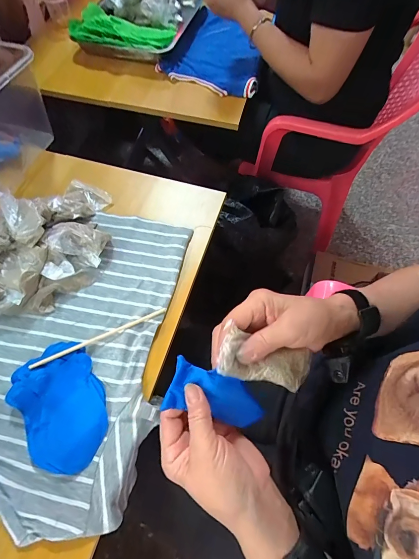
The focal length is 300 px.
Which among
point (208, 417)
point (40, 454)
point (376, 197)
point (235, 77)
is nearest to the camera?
point (208, 417)

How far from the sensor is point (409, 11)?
551mm

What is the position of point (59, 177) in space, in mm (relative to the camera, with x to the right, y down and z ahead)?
(-267, -181, 533)

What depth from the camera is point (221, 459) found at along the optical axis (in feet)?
0.810

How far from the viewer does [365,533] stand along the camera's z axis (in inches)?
8.91

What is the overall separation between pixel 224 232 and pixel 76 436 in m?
0.481

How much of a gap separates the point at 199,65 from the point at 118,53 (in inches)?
7.72

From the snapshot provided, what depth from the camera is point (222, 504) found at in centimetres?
23.4

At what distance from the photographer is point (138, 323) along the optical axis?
1.256 ft

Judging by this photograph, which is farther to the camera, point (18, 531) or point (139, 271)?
point (139, 271)

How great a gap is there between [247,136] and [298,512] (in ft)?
2.704

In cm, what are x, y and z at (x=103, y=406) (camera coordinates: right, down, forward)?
(-12.0, 14.4, 34.1)

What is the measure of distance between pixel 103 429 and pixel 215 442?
0.475 feet

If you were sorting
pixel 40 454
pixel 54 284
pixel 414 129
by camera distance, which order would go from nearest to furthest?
pixel 40 454 < pixel 54 284 < pixel 414 129

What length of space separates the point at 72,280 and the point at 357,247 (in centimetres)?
103.8

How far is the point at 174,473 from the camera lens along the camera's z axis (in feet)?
0.868

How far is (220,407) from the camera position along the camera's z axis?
288mm

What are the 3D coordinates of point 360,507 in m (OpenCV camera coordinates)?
(0.122, 0.183, 0.241)

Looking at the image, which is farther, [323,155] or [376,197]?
[376,197]

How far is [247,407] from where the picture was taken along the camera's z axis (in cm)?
29.7

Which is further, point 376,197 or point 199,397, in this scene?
point 376,197

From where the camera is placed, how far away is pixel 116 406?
33.7cm

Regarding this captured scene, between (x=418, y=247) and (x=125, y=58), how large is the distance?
3.757ft
